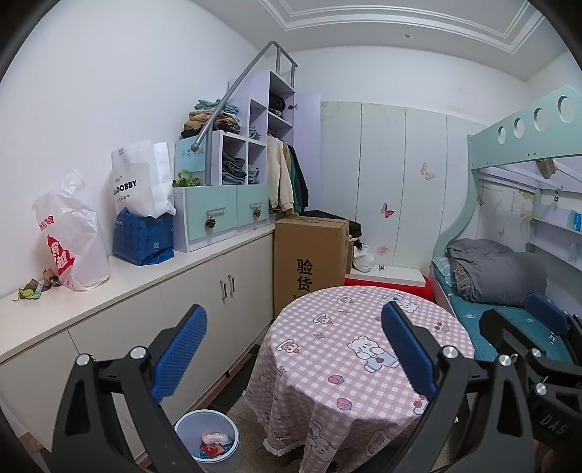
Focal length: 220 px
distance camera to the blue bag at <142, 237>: 0.75m
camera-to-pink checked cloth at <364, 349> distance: 0.47m
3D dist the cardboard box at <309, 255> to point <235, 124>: 0.93m
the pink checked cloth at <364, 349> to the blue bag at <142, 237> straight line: 0.86m
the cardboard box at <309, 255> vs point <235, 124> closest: Point <235, 124>
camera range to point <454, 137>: 1.46m
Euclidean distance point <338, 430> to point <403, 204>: 1.87m
